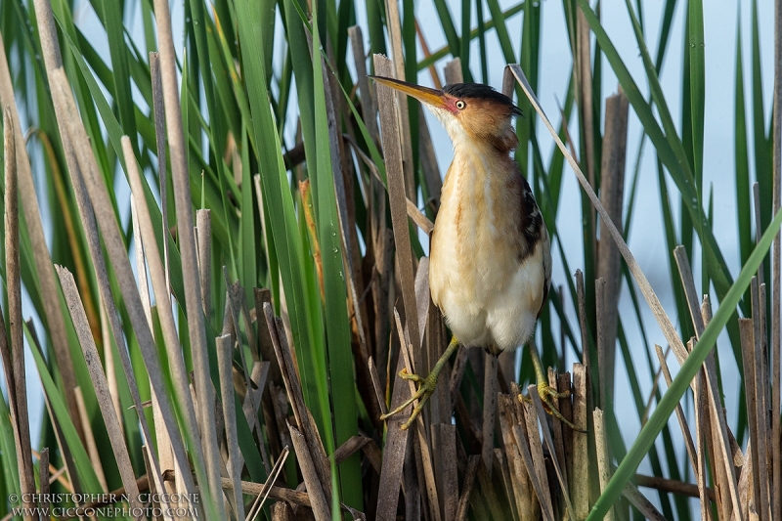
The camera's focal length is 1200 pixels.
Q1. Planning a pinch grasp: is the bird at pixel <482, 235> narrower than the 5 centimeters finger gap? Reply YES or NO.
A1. NO

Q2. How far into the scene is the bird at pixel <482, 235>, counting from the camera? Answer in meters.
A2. 0.746

